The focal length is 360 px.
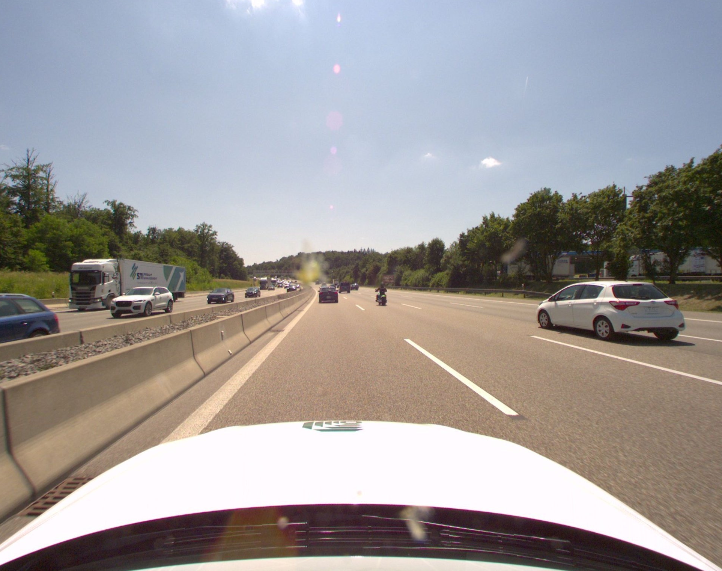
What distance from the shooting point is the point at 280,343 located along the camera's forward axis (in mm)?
9510

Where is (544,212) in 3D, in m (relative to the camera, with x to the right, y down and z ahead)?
(19.38, -7.69, 41.12)

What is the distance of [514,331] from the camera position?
1158cm

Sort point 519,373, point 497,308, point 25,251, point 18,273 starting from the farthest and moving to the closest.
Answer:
point 25,251
point 18,273
point 497,308
point 519,373

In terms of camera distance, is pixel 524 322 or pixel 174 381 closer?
pixel 174 381

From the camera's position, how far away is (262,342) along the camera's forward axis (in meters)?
9.73

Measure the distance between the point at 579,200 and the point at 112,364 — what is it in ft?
153

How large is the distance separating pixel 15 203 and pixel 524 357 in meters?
93.6

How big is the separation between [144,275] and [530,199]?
42113 mm

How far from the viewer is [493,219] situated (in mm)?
58160

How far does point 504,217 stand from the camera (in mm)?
57379

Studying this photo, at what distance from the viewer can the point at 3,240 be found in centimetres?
4256

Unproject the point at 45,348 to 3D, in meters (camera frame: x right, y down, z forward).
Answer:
(-4.73, 0.93, 5.02)

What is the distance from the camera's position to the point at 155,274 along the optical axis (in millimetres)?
33301

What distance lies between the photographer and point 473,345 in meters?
9.09

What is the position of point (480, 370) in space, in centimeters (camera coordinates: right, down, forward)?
(201, 143, 648)

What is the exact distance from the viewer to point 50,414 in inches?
109

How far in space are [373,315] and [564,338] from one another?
915 cm

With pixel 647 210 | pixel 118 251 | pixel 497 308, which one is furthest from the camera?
pixel 118 251

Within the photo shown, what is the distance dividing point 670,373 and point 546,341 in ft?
11.0

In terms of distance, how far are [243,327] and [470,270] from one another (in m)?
58.0

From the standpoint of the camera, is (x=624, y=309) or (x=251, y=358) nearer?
(x=251, y=358)

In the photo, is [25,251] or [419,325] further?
[25,251]
